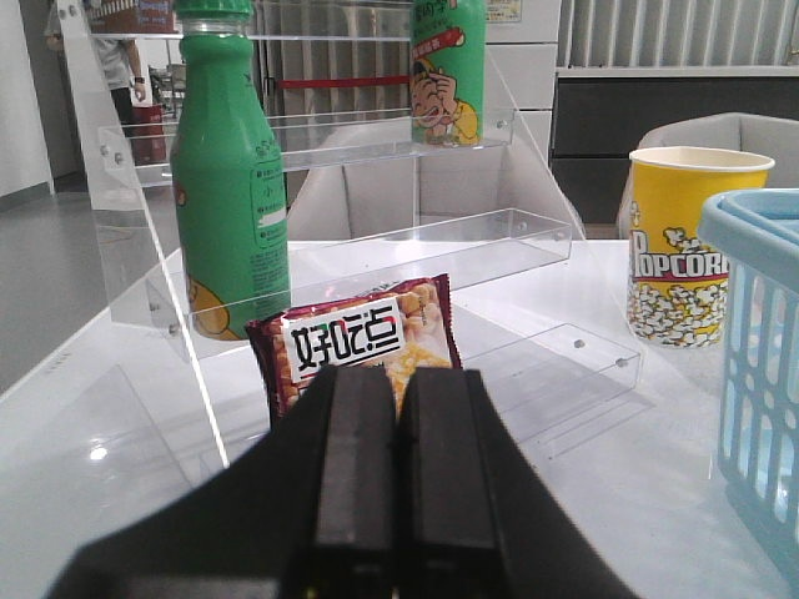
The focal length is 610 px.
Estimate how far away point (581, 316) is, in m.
0.672
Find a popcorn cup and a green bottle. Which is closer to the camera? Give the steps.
Popcorn cup: pixel (678, 273), depth ≈ 56.9 cm
Green bottle: pixel (226, 159), depth ≈ 35.2 cm
Comparison: 35.2 < 56.9
Closer: green bottle
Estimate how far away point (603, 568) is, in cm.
6.7
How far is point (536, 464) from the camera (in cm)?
43.0
